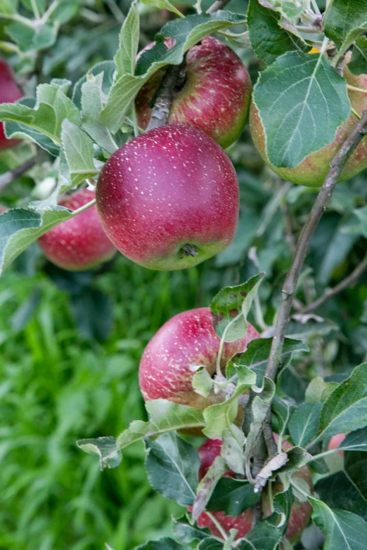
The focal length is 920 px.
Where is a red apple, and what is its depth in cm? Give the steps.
Pixel: (169, 199)
Edge pixels: (143, 265), (195, 128)
Apparent size = √((195 - 143)² + (265 - 128)²) = 147 px
True size ≈ 7.8 cm
Distance = focal length × true size / apparent size = 920 × 7.8 / 147 = 48.8 cm
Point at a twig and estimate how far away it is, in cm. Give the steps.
Pixel: (164, 97)
Edge pixels: (152, 129), (175, 64)
Apparent size = √((175 - 152)² + (129 - 64)²) = 69 px
True size ≈ 3.9 cm
Distance = focal length × true size / apparent size = 920 × 3.9 / 69 = 52.0 cm
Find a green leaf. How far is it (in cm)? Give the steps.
Pixel: (162, 58)
Edge pixels: (100, 116), (224, 10)
Apparent size = √((224 - 100)² + (116 - 10)²) = 163 px
True size ≈ 8.7 cm
Distance = focal length × true size / apparent size = 920 × 8.7 / 163 = 49.1 cm
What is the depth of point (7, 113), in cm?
47.2
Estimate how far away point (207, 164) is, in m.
0.494
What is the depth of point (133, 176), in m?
0.486
